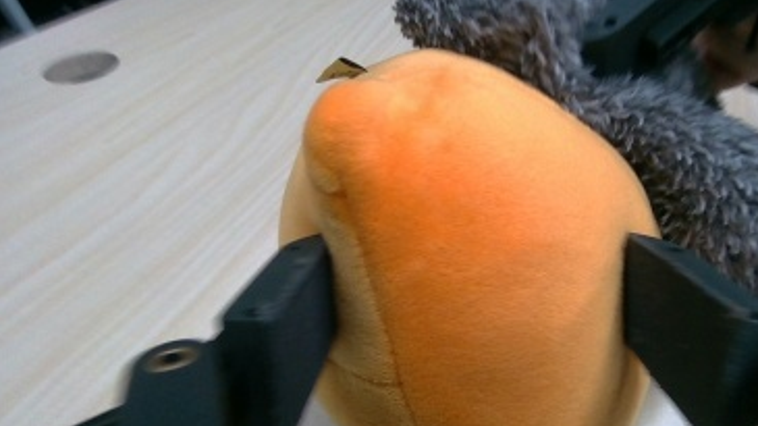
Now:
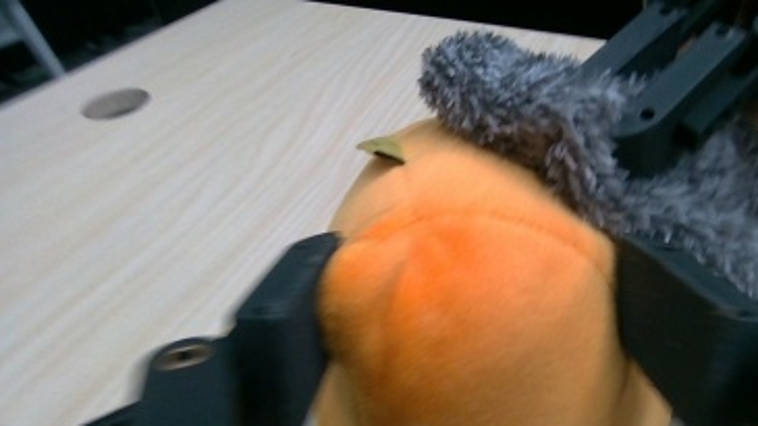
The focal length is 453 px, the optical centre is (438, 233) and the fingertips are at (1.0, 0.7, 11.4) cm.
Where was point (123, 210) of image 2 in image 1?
[83, 181]
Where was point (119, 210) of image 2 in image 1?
[79, 181]
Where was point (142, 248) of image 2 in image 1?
[102, 222]
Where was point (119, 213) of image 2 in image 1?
[78, 183]
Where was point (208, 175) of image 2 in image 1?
[178, 147]
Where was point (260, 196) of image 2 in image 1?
[233, 171]
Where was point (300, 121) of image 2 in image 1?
[280, 94]
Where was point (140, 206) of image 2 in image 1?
[102, 177]
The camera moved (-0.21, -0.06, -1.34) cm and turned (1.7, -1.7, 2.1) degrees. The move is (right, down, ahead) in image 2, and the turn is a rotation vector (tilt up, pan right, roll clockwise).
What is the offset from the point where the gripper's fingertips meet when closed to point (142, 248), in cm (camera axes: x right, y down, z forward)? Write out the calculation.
Match in image 1: (102, 222)
Lens distortion: small
With the camera's turn undone = (102, 222) rotated by (-1.7, 1.7, -2.1) degrees = (122, 247)
Disparity in x = 122 - 142 = -20 px
Pixels from centre = 122 - 438 = -316 px
Depth = (focal length × move right - pixels from centre × move ahead) / disparity = (453 × (-0.21) - (-316) × (-1.34)) / (-20) = (-95.13 - 423.44) / (-20) = -518.57 / (-20) = 25.9 cm
Right of the camera ≈ -17.1 cm
Down from the camera ≈ 0.9 cm
From the fingertips = (right, down, depth) - fingertips = (-17.1, 0.9, 25.9) - (1.0, 0.7, 11.4) = (-18.1, 0.2, 14.5) cm
Is that point where the fingertips would close? no
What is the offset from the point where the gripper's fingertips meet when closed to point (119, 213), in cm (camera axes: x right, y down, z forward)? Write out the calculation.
Match in image 1: (78, 183)
Lens distortion: small
With the camera's turn undone = (78, 183) rotated by (-1.7, 1.7, -2.1) degrees = (99, 210)
Disparity in x = 99 - 119 = -20 px
Pixels from centre = 99 - 438 = -339 px
Depth = (focal length × move right - pixels from centre × move ahead) / disparity = (453 × (-0.21) - (-339) × (-1.34)) / (-20) = (-95.13 - 454.26) / (-20) = -549.39 / (-20) = 27.5 cm
Right of the camera ≈ -19.6 cm
Down from the camera ≈ -1.2 cm
From the fingertips = (right, down, depth) - fingertips = (-19.6, -1.2, 27.5) - (1.0, 0.7, 11.4) = (-20.6, -1.9, 16.1) cm
Is that point where the fingertips would close? no
